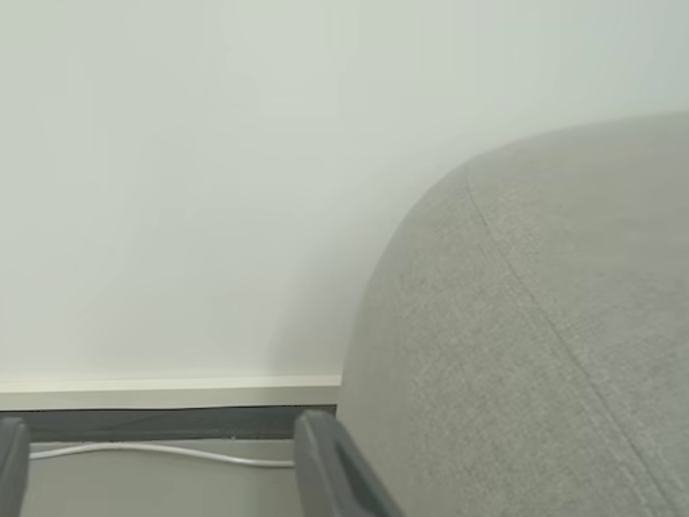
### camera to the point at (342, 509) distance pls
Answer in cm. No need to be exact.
9cm

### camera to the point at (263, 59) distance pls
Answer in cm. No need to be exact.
47cm

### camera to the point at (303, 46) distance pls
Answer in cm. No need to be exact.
47cm

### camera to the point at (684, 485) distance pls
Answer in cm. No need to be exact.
18cm

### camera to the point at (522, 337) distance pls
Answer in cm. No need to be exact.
25cm

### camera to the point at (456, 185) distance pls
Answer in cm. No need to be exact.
36cm

